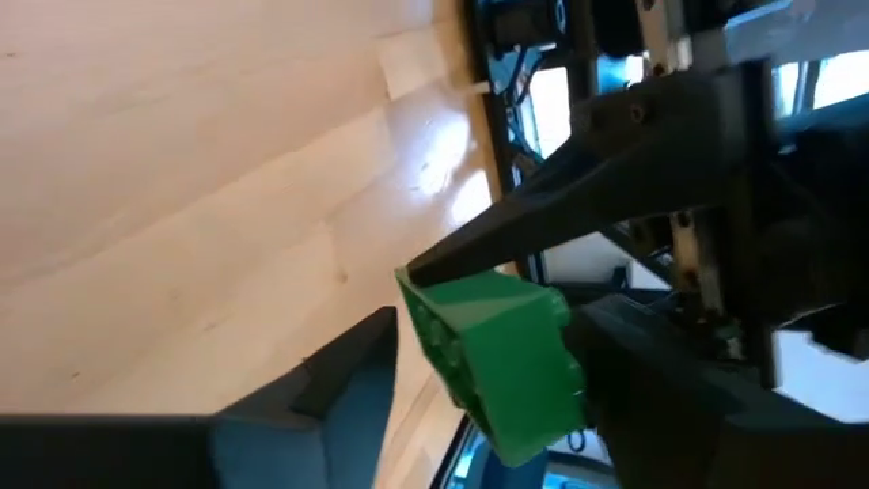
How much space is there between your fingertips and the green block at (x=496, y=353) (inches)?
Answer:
~0.9 inches
